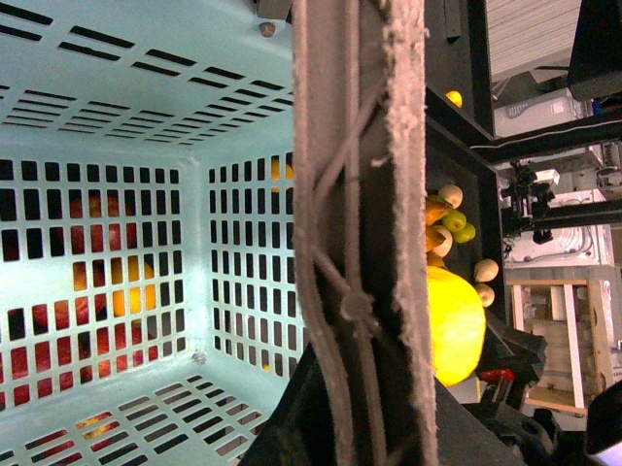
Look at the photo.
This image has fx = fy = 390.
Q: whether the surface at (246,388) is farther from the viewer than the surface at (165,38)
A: yes
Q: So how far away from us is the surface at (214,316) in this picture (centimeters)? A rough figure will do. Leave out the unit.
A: 39
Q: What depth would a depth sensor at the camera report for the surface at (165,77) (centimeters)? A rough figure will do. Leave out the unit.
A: 21
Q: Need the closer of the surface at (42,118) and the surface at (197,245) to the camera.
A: surface at (42,118)
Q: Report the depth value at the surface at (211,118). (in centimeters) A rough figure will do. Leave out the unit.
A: 28
